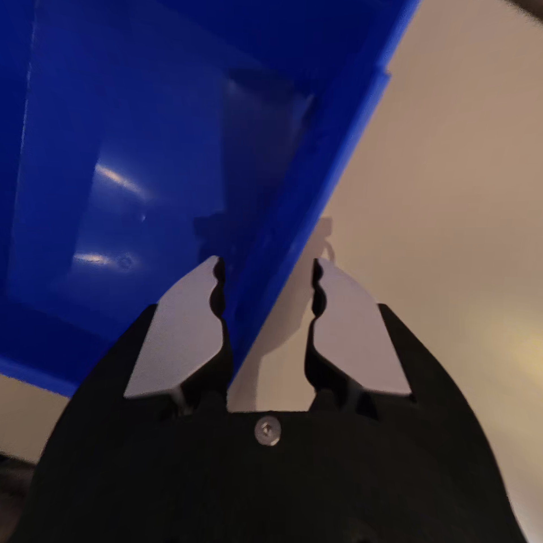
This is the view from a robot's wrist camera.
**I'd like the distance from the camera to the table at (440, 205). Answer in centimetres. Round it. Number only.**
18

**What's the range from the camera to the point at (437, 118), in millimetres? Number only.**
158

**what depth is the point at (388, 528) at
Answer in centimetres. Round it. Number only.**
4

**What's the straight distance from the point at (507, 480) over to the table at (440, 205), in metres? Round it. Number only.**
0.35

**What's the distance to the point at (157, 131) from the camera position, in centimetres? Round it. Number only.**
16

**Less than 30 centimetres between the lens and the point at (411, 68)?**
Yes.

